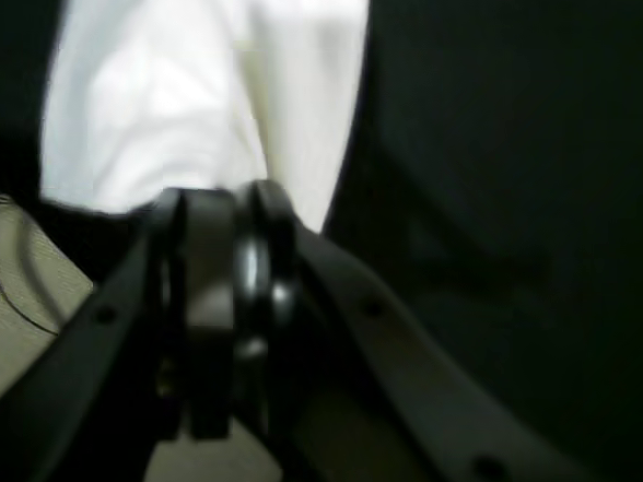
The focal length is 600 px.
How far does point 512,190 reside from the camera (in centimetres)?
25.4

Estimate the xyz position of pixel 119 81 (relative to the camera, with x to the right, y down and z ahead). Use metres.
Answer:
(-0.068, -0.054, 0.194)

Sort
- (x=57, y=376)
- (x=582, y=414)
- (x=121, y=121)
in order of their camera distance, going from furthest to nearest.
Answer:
(x=582, y=414) > (x=121, y=121) > (x=57, y=376)

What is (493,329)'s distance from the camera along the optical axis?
0.266 meters

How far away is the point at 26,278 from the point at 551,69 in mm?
944

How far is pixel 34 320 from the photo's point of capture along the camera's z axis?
985 mm

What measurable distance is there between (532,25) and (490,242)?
0.279 ft

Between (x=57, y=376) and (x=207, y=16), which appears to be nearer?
(x=57, y=376)

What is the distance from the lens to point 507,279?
10.34 inches

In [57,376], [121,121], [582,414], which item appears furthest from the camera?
[582,414]

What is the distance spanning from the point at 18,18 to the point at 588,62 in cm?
22.4

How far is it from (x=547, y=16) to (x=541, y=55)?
0.046ft

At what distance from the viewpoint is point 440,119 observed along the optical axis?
242 millimetres

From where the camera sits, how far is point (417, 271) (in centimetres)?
25.6

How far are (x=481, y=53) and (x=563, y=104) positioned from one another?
0.129 ft

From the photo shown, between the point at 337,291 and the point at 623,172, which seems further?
the point at 623,172

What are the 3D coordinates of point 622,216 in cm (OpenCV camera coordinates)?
(12.1, -1.0, 26.6)

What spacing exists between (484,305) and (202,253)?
0.631 feet

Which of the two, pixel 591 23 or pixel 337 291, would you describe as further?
pixel 591 23

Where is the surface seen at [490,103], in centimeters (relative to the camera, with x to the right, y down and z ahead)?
(6.4, -5.4, 24.4)

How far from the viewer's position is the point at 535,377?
0.273m

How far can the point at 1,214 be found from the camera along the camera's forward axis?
943mm

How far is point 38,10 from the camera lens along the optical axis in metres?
0.222
